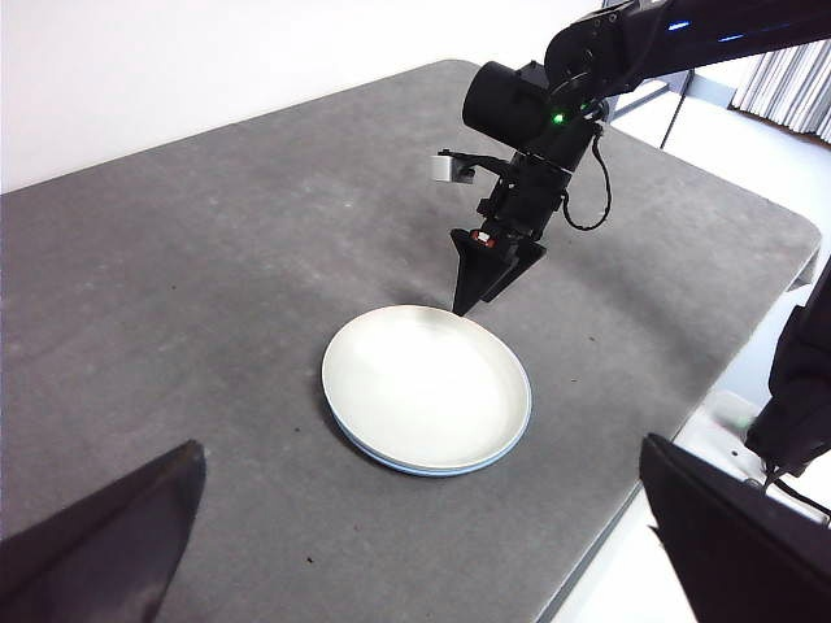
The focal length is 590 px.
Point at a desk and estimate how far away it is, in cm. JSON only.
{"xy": [196, 260], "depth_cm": 70.4}
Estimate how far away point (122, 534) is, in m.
0.094
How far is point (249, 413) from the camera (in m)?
0.556
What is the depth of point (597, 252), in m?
0.812
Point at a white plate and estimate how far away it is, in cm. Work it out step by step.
Position in the image: (422, 387)
Opposite edges: (324, 352), (524, 432)
Apparent size = sqrt((524 - 324)**2 + (432 - 352)**2) = 215 px
Physical size ~ 20.7 cm
Distance = focal length * physical size / apparent size = 590 * 20.7 / 215 = 56.8 cm
